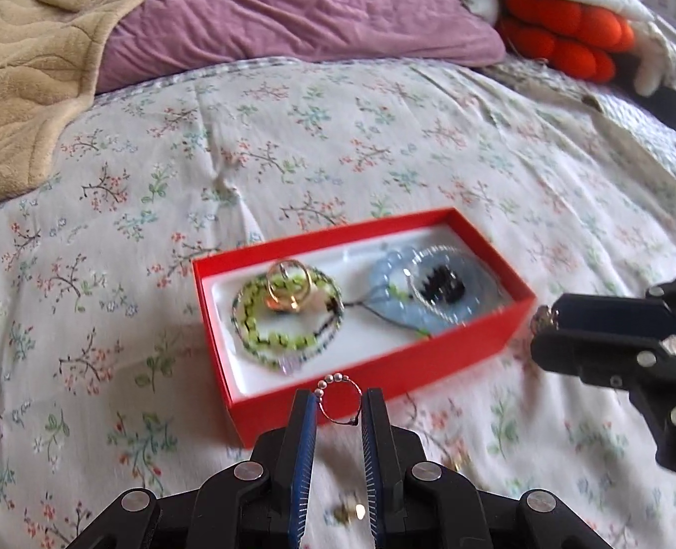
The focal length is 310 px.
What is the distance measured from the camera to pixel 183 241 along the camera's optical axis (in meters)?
0.272

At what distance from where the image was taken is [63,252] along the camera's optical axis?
0.865 feet

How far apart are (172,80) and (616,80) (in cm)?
104.8

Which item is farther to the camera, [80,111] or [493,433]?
[80,111]

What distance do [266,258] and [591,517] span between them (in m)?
0.259

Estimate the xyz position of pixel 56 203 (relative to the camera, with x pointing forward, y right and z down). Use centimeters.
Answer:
(29.5, -29.2, -7.9)

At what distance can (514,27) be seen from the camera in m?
0.699

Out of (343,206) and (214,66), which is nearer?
(343,206)

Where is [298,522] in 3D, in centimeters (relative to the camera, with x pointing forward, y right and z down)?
(6.7, -0.9, 5.4)

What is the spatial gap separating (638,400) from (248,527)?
0.118 m

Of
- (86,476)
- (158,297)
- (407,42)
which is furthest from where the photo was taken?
(407,42)

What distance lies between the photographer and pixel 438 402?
0.201m

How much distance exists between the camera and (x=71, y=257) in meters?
0.258

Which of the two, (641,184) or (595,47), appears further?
(595,47)

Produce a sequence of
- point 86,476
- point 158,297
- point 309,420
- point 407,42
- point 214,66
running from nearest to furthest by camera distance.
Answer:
point 309,420 < point 86,476 < point 158,297 < point 214,66 < point 407,42

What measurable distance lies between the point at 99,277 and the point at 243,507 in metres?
0.250

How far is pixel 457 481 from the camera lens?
70 mm

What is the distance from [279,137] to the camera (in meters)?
0.362

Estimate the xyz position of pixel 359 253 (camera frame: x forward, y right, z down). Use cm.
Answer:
(23.2, 1.3, -1.4)

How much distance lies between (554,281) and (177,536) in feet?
1.011

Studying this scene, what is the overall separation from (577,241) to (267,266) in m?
0.297

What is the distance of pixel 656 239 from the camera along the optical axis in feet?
1.058

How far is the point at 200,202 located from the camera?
31.1 cm
